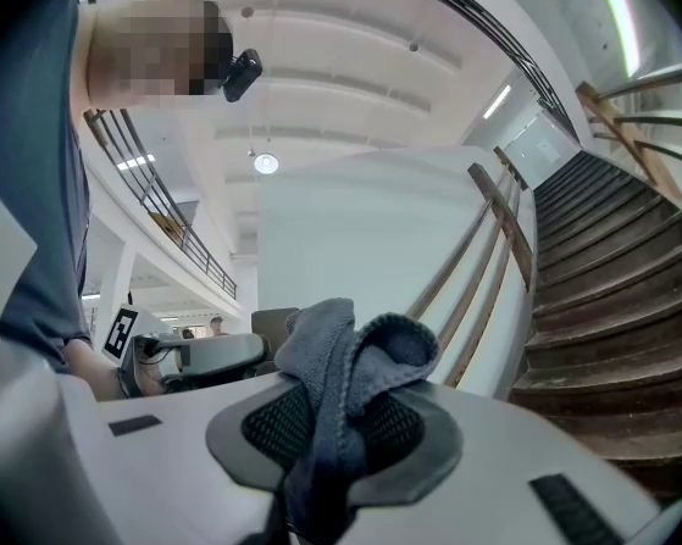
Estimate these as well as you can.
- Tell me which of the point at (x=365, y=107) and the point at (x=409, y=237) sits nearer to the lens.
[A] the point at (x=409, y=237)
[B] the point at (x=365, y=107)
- A
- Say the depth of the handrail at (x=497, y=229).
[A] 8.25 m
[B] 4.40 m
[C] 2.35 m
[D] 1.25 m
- D
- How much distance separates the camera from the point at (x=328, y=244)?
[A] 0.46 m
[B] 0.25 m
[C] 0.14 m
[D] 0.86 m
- D
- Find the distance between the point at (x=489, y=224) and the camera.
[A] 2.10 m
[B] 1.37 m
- B
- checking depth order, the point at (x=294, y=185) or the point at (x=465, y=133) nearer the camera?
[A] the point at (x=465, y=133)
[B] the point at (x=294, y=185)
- B
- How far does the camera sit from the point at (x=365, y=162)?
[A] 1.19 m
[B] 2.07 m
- A
